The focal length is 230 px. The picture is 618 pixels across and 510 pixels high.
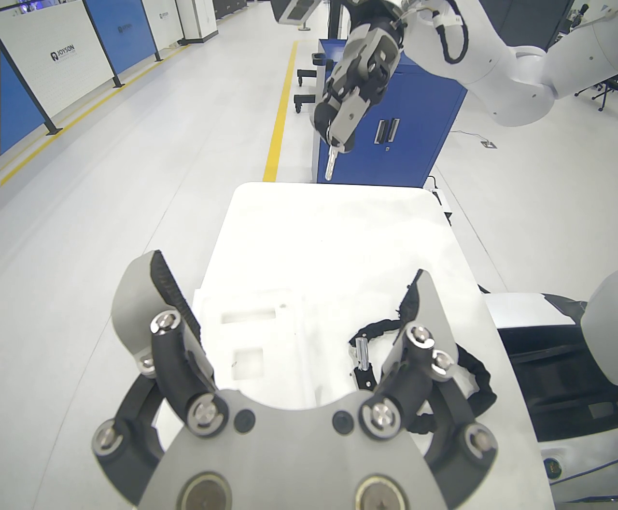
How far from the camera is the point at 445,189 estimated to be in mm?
1721

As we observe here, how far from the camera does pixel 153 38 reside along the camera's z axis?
12.157ft

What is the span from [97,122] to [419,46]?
351.7cm

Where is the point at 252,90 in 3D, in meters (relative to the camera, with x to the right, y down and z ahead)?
(-0.557, -2.162, 2.881)

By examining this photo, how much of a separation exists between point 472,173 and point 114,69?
4.784 meters

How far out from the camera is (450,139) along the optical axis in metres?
2.173

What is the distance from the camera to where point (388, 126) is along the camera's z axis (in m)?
1.070

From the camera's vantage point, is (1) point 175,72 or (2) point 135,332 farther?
(1) point 175,72

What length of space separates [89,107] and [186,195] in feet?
8.853

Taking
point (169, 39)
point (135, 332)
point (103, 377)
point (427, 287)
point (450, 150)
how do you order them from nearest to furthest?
1. point (135, 332)
2. point (427, 287)
3. point (103, 377)
4. point (450, 150)
5. point (169, 39)

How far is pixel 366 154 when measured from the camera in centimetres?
118.4

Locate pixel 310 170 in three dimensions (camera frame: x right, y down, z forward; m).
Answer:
(0.113, -0.701, 1.811)

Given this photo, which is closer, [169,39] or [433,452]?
[433,452]

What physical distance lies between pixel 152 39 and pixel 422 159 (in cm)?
518.9

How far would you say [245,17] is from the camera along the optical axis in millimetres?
5665

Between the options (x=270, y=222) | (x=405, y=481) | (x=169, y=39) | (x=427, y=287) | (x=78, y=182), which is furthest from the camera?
(x=169, y=39)

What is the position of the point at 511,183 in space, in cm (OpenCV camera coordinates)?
(172.9, -61.2, 175.3)

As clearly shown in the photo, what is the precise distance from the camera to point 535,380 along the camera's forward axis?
24.53 inches

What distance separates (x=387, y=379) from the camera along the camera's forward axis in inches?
2.92

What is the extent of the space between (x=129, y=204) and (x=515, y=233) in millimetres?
2633

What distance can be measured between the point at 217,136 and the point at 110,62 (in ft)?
8.731

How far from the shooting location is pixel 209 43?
15.346ft

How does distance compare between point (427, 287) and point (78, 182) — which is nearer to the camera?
point (427, 287)
